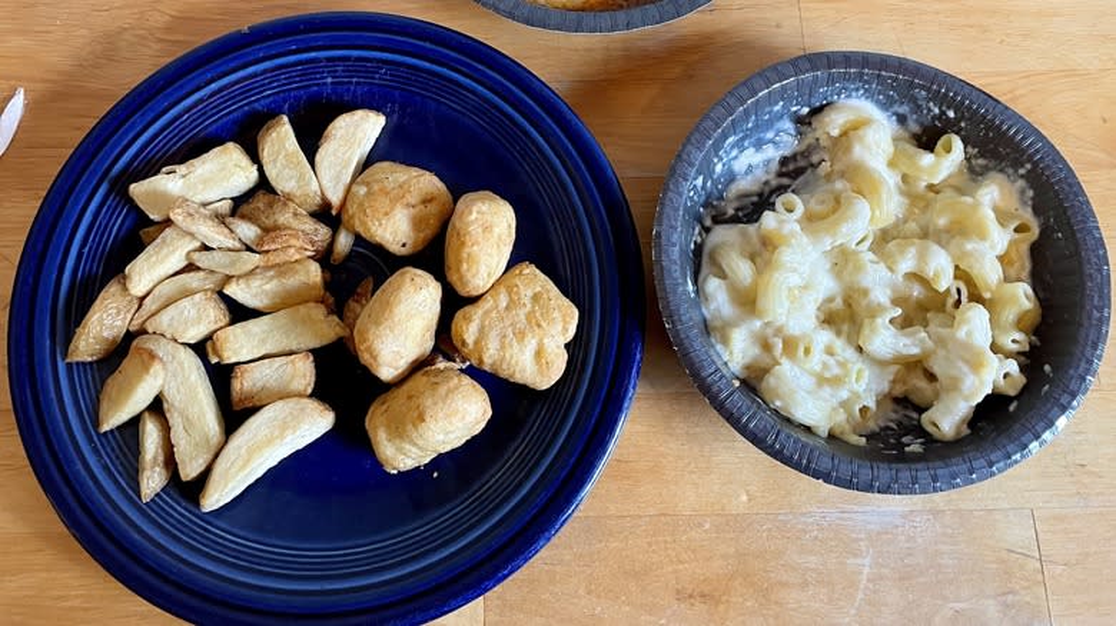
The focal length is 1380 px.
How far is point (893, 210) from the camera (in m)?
0.571
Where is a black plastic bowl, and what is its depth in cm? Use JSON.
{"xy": [1052, 270], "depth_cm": 56.5}
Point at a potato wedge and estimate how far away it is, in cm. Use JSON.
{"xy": [188, 406], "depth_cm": 53.9}
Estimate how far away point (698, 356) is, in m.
0.534
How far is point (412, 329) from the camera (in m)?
0.535
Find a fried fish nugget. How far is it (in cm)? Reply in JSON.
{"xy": [518, 329], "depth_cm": 54.1}
